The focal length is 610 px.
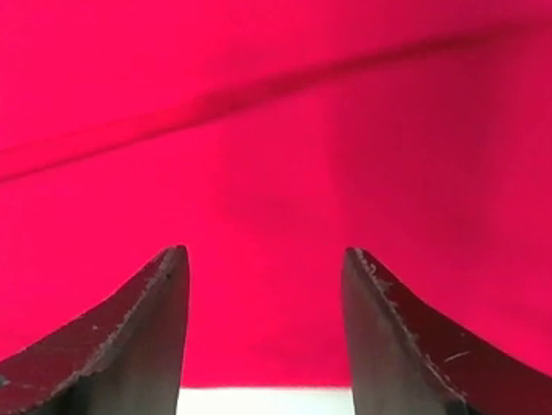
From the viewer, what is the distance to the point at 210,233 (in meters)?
0.267

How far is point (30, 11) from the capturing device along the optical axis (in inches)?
11.64

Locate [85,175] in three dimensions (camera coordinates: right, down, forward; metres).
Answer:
(-0.094, -0.015, 0.290)

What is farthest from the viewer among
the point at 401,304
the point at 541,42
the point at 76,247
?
the point at 76,247

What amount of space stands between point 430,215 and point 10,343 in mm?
239

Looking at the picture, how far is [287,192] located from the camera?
252 millimetres

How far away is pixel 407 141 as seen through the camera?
0.229m

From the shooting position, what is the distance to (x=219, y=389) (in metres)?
0.276

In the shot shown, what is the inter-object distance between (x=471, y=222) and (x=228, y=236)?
10.4 cm

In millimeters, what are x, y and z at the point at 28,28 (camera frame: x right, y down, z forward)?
(-123, -88, 297)

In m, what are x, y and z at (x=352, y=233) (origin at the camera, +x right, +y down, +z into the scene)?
(0.031, 0.012, 0.241)

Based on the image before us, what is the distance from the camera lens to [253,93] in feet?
0.824

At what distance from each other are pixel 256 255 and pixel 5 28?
176 millimetres

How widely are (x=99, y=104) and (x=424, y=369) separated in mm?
233

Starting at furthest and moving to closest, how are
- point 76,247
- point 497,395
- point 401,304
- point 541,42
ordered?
point 76,247, point 541,42, point 401,304, point 497,395

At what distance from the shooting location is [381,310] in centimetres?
11.5

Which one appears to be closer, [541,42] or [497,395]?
[497,395]

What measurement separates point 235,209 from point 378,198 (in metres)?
0.064

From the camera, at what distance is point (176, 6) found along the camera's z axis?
261mm

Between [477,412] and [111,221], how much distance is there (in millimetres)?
241

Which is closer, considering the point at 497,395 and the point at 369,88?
the point at 497,395

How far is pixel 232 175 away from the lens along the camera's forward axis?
260 millimetres

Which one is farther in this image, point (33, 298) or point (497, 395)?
point (33, 298)
